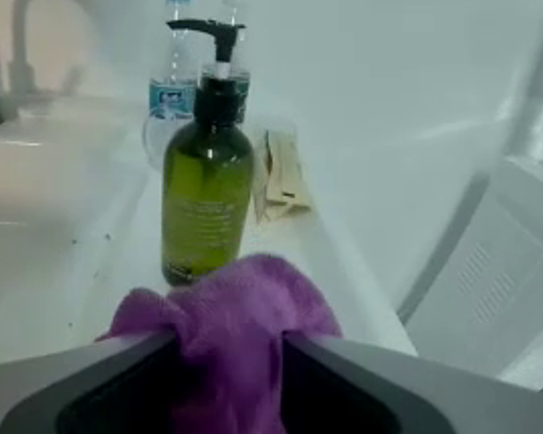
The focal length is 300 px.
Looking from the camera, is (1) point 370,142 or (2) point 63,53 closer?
(2) point 63,53

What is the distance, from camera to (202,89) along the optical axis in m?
0.16

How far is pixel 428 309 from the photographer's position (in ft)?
2.41

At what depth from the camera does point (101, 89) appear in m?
0.42

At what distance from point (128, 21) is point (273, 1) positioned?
0.22 m

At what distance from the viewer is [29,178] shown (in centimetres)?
36.7

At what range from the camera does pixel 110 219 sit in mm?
407

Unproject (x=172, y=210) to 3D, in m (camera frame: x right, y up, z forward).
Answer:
(-0.064, 0.003, 0.192)

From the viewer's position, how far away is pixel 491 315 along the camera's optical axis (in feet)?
1.81

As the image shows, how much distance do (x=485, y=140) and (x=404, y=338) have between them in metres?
0.58

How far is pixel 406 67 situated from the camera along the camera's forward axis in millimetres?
478

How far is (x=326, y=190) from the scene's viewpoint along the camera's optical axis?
1.957ft

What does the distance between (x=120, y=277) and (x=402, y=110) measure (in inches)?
20.80

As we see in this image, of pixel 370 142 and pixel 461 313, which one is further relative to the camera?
pixel 461 313

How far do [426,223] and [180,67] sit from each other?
24.57 inches

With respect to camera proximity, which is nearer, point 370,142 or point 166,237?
point 166,237

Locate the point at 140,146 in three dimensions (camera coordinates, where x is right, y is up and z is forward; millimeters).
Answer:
(-192, 102, 414)

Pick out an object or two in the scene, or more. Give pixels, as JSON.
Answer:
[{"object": "cloth", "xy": [216, 424]}]
